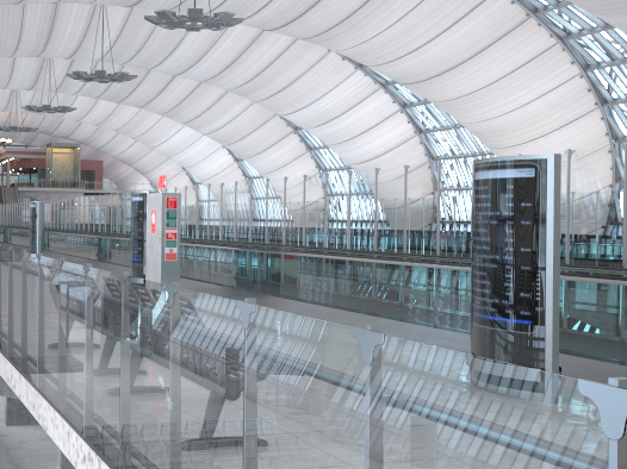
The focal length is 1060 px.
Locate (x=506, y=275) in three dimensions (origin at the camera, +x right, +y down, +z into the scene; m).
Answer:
(1.50, 0.32, 8.39)

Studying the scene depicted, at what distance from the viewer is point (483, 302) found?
867 centimetres

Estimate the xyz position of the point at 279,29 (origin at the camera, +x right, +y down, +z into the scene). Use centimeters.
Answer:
(-176, -1058, 5420)

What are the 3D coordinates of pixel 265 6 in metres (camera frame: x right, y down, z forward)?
(-2.33, -10.96, 50.52)

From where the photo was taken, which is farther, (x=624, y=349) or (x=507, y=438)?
(x=624, y=349)

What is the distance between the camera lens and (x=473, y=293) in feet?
29.2

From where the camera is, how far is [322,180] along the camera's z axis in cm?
1863

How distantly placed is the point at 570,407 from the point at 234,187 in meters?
21.2

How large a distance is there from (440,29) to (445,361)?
50.3m

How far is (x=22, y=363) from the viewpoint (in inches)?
354

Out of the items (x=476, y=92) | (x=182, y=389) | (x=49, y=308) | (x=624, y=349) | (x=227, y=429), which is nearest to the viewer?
(x=227, y=429)

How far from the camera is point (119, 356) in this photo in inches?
217

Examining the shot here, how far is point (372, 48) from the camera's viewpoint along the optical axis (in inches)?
2127

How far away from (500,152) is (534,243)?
52.1m

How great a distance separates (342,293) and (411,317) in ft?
6.33

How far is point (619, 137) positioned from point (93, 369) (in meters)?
51.6

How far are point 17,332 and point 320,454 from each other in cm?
675

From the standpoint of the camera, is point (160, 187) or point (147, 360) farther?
point (160, 187)

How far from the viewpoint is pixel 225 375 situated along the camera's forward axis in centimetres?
389

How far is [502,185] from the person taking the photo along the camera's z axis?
842 cm

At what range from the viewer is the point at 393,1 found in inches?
1963

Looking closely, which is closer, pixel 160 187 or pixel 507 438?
pixel 507 438

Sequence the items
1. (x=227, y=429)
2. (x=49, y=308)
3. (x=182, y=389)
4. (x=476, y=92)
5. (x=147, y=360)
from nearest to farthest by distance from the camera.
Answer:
(x=227, y=429) → (x=182, y=389) → (x=147, y=360) → (x=49, y=308) → (x=476, y=92)
